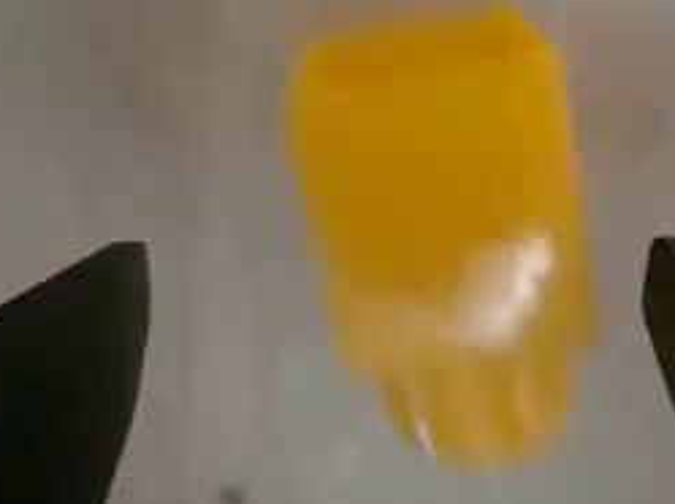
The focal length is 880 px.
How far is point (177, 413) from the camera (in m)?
0.15
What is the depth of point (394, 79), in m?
0.10
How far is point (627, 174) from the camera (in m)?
0.13
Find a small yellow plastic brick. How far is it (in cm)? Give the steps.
Location: (443, 220)
Opposite edges: (324, 262), (583, 218)
Span in the image = √((583 - 324)² + (262 - 218)²) = 263 px
True span ≈ 3.0 cm
Distance = focal length × true span / span in the image = 880 × 3.0 / 263 = 10.0 cm
